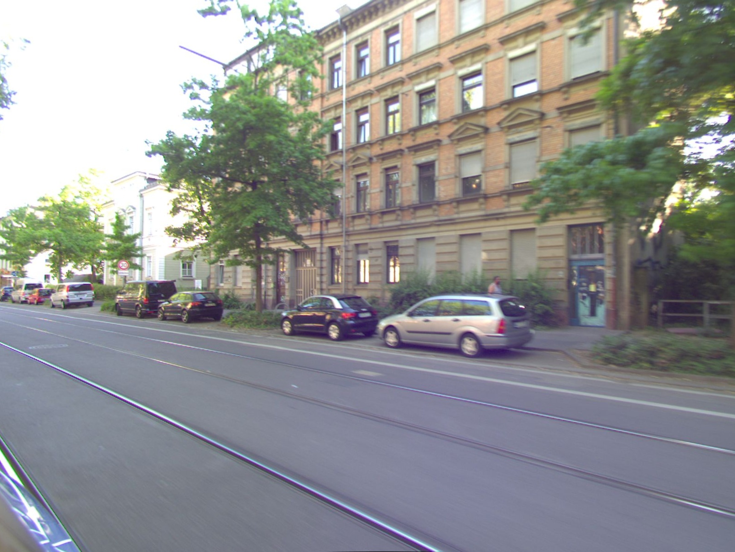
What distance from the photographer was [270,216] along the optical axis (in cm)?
1674

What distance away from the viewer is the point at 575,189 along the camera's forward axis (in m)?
9.29

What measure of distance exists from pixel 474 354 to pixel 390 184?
13.0m

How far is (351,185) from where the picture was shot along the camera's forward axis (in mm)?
23707

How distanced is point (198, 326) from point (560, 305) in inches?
619

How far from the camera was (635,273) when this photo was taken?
14.9 meters

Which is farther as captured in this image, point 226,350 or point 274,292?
point 274,292

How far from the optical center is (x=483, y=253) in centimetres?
1819

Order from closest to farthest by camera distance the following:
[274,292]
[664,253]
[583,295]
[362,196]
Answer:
1. [583,295]
2. [664,253]
3. [362,196]
4. [274,292]

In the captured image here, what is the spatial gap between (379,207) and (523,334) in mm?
12807

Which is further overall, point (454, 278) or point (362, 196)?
point (362, 196)

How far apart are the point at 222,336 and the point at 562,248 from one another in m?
12.4

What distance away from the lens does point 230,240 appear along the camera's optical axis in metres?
18.5

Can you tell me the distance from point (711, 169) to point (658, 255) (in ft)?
35.6

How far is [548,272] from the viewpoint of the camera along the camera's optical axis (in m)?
15.4

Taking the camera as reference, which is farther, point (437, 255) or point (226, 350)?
point (437, 255)

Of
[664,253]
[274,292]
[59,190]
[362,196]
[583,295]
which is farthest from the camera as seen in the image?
[59,190]

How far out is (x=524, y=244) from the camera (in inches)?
679

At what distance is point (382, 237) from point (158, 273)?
26026 mm

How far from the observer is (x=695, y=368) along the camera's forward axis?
27.1 ft

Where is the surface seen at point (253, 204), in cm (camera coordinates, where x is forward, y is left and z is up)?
(1686, 412, 254)

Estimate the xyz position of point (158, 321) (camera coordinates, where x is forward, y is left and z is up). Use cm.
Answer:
(2340, 1039, -220)

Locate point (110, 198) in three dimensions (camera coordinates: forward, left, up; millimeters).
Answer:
(50446, 27540, 8095)
